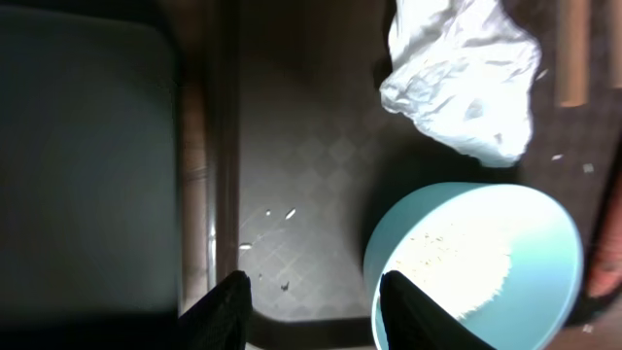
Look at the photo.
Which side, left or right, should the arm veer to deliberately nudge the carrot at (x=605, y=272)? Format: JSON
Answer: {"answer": "right"}
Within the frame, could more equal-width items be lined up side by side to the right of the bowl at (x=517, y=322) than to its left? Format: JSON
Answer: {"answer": "no"}
